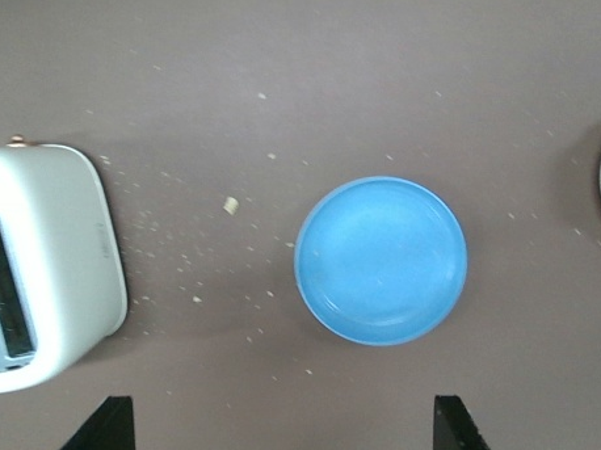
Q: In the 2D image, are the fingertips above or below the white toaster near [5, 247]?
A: below
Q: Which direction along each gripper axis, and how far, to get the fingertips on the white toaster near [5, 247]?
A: 27.4 centimetres to the left, 0.6 centimetres up, 29.7 centimetres forward
